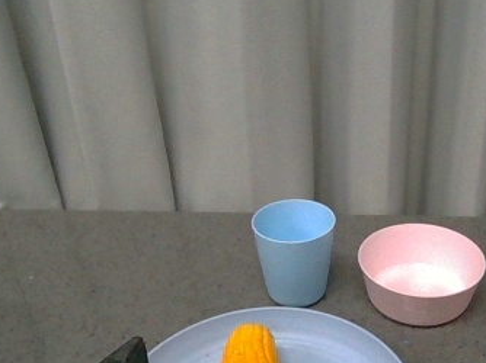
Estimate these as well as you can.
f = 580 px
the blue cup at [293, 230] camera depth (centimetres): 57.0
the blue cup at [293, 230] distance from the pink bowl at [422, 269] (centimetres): 13.9
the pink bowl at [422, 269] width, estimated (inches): 4.4
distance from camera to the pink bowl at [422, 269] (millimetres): 594
